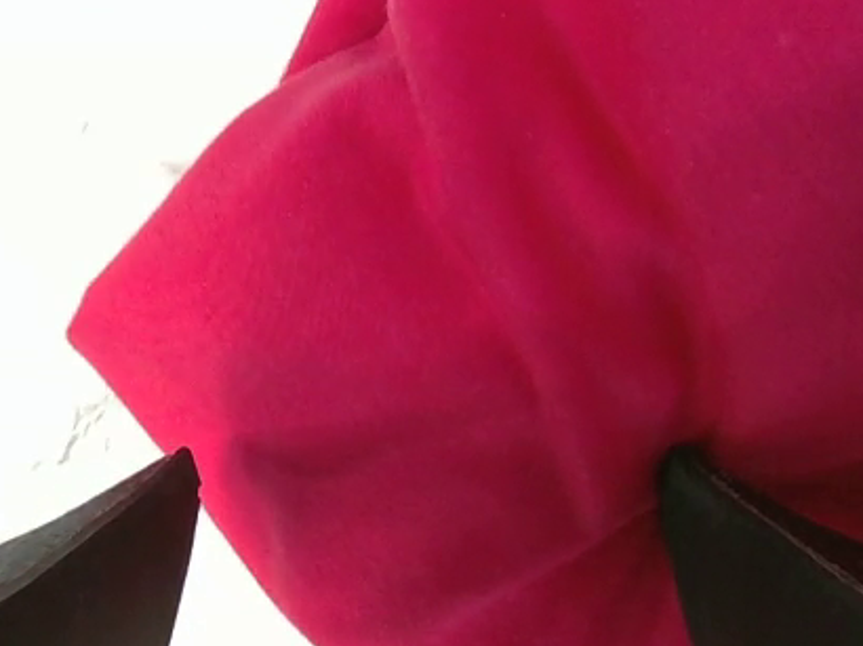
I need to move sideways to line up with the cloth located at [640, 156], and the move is 32 mm right.
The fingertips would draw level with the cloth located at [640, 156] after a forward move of 22 mm.
